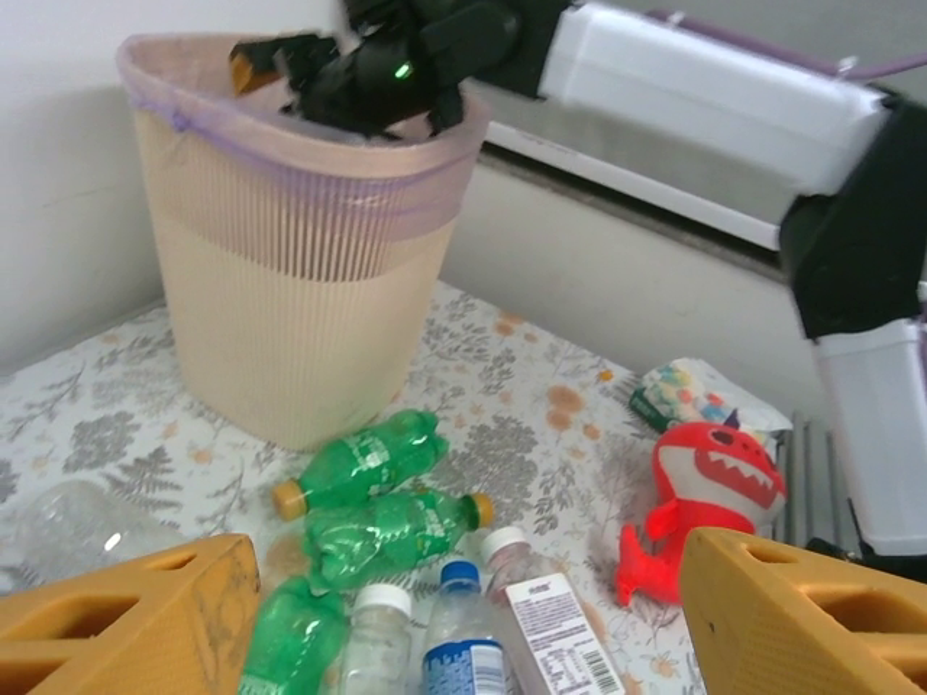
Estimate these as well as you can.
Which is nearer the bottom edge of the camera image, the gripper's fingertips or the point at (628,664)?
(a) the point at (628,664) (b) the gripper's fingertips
a
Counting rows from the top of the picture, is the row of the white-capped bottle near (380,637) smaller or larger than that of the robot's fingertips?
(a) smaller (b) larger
b
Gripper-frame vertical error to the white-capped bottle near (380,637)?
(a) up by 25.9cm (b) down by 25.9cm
b
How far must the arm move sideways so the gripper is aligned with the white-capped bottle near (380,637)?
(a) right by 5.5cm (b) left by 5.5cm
b
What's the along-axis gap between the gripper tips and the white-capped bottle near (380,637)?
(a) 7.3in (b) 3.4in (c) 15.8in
a
